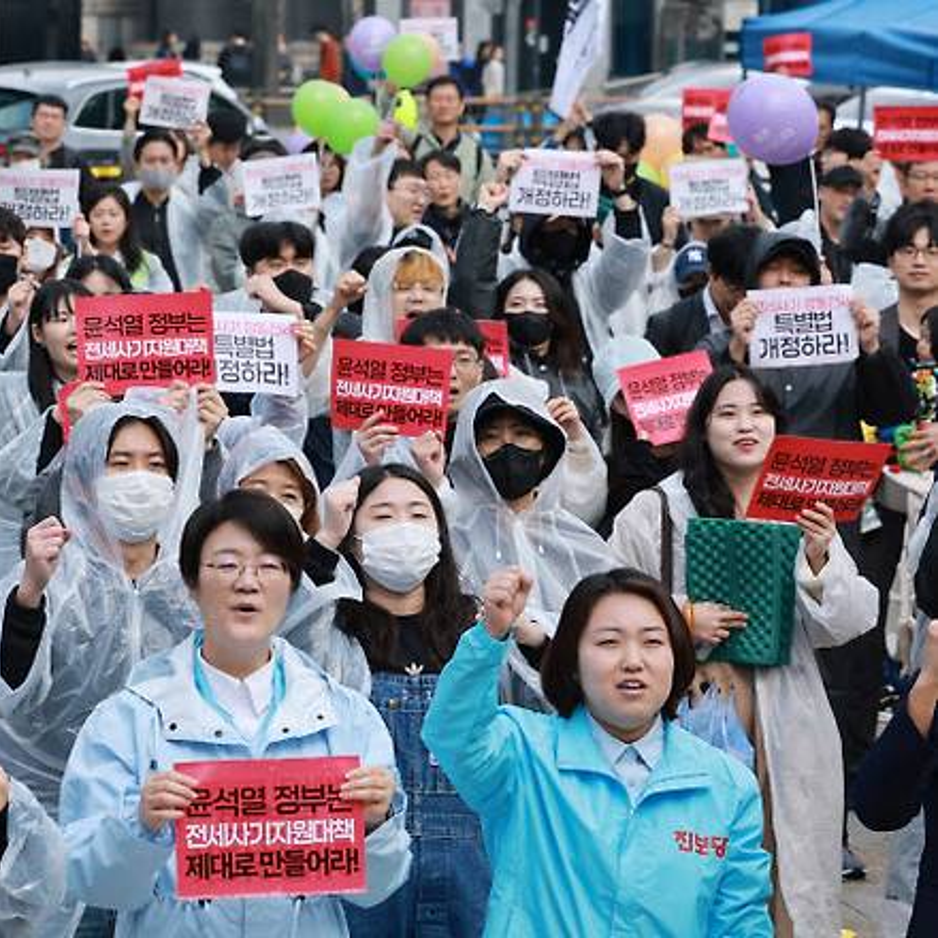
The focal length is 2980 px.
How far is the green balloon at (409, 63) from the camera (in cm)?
1735.9
